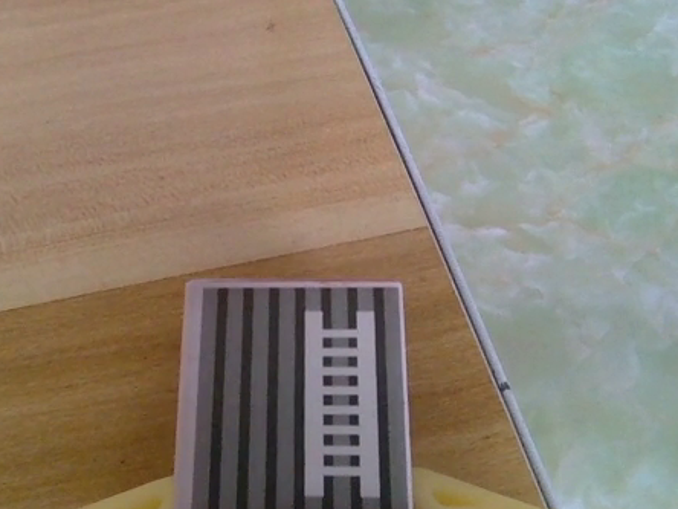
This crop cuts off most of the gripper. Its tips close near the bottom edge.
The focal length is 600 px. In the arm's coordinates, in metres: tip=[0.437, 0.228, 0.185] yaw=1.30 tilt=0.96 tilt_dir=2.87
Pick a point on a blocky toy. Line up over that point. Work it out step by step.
Blocky toy: at (298, 405)
Where the gripper would land: (299, 500)
Error right in the image: about 0.000 m
Error up in the image: about 0.005 m
Image right, in the arm's axes = (cos(yaw), sin(yaw)) = (cos(1.30), sin(1.30)) = (0.267, 0.964)
Image up, in the arm's axes = (-sin(yaw), cos(yaw)) = (-0.964, 0.267)
Move = error right * image right + error up * image up = 0.000 * (0.267, 0.964) + 0.005 * (-0.964, 0.267) = (-0.005, 0.001) m
New position = tip + move = (0.437, 0.228) + (-0.005, 0.001) = (0.432, 0.229) m
Distance to move = sqrt((-0.005)^2 + 0.001^2) = 0.005 m
Lined up to begin with (within 0.02 m)? 0.005 < 0.02, so yes
